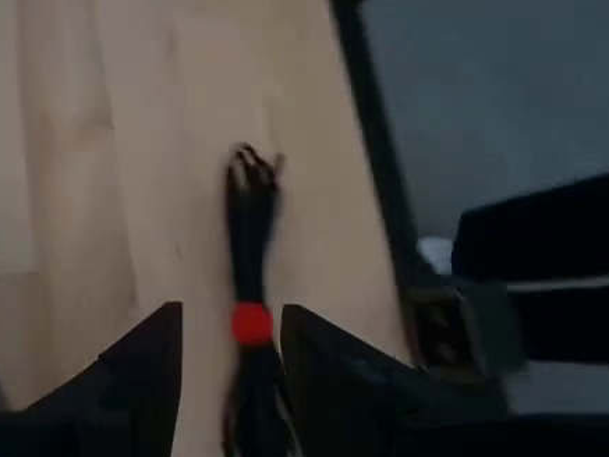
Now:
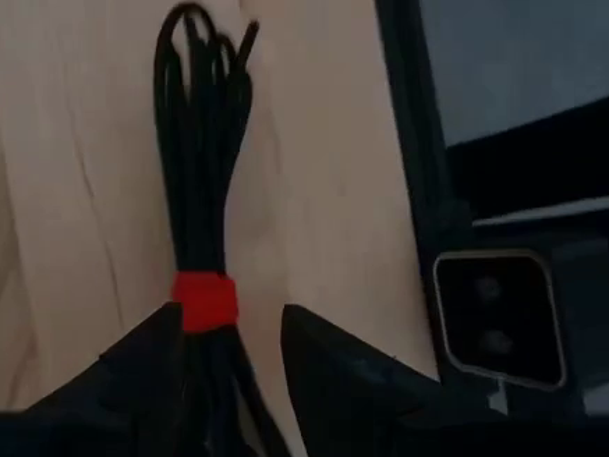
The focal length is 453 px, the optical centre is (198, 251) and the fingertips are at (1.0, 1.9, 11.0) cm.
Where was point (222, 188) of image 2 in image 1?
[265, 252]
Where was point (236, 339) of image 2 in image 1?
[275, 356]
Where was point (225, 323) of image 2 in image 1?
[265, 341]
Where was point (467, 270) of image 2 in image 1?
[426, 304]
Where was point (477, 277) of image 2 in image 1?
[432, 309]
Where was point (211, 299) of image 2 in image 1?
[255, 321]
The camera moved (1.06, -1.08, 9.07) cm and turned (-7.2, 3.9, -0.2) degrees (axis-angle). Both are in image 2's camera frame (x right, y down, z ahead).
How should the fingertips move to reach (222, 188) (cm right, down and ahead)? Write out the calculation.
Match in image 1: (265, 252)
Lens distortion: small, but the shift is too small to rely on once the turn is undone
Depth ≈ 15.0 cm
Right of the camera = (x - centre x) · depth / focal length = (222 - 198) · 15.0 / 453 = 0.8 cm
Down from the camera = (y - centre y) · depth / focal length = (188 - 251) · 15.0 / 453 = -2.1 cm
From the fingertips = (right, down, depth) - fingertips = (0.8, -2.1, 15.0) - (1.0, 1.9, 11.0) = (-0.2, -4.0, 4.0) cm
Between the fingers? no
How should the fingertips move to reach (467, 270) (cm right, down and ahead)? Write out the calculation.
Match in image 1: (426, 304)
Lens distortion: small
Corrected for the turn = (426, 304) rotated by (7.2, -3.9, 0.2) degrees = (387, 247)
Shift in x = 387 - 467 = -80 px
Pixels from centre = 387 - 198 = 189 px
Depth = (focal length · move right - pixels from centre · move ahead) / shift = (453 · 1.06 - 189 · 9.07) / (-80) = (480.18 - 1714.23) / (-80) = -1234.05 / (-80) = 15.4 cm
Right of the camera ≈ 9.3 cm
Down from the camera ≈ 0.7 cm
From the fingertips = (right, down, depth) - fingertips = (9.3, 0.7, 15.4) - (1.0, 1.9, 11.0) = (8.3, -1.2, 4.4) cm
Between the fingers? no
